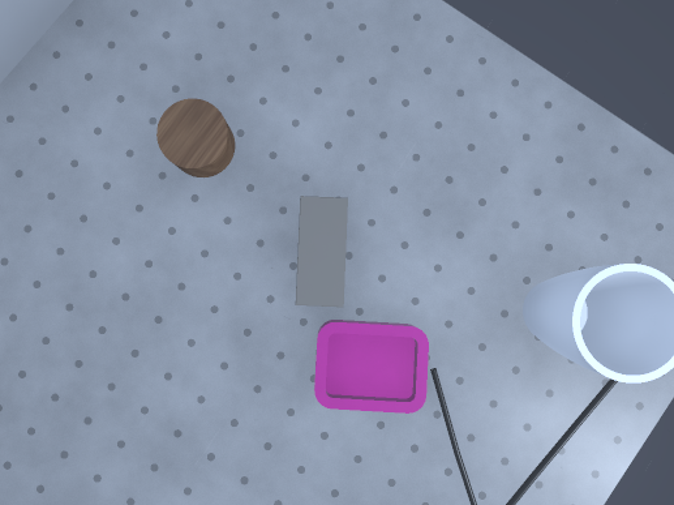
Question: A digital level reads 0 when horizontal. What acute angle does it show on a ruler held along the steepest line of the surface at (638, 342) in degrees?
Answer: 84

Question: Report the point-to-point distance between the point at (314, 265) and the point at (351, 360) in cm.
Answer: 7.5

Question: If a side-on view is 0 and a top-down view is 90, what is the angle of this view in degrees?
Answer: 86

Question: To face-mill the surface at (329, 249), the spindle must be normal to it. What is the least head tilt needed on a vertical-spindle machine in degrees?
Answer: 0

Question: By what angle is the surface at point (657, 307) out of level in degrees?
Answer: 86

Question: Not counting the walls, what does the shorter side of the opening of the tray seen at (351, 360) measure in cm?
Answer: 4.5

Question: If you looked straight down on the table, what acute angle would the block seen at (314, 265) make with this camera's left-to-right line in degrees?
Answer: 88

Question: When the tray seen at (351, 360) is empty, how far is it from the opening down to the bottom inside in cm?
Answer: 0.8

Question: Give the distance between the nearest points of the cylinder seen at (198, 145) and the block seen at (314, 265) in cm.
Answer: 6.1

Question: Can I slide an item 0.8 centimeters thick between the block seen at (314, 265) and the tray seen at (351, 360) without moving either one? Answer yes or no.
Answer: Yes.

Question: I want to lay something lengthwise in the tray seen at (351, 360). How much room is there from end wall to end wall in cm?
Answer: 6.2

